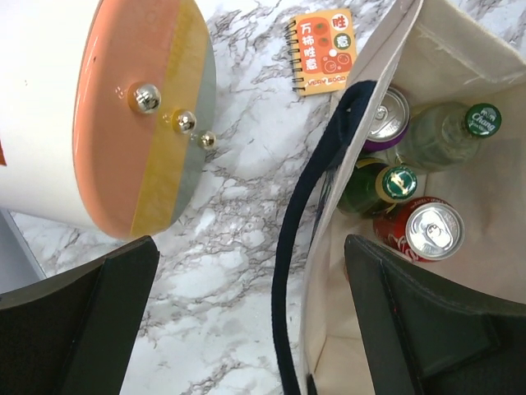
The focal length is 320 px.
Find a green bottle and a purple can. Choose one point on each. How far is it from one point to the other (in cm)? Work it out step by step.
Green bottle: pixel (445, 136), depth ~ 28.3 cm
Purple can: pixel (391, 118), depth ~ 30.6 cm
Gap in the image plane ~ 4.4 cm
Depth gap = 30.6 - 28.3 = 2.3 cm
Distance = sqrt(gap in the image plane**2 + depth gap**2) = sqrt(4.4**2 + 2.3**2) = 5.0 cm
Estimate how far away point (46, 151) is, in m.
0.20
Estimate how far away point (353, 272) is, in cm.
13.7
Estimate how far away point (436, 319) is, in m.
0.07
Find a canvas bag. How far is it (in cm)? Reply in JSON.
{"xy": [426, 48], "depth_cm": 20.1}
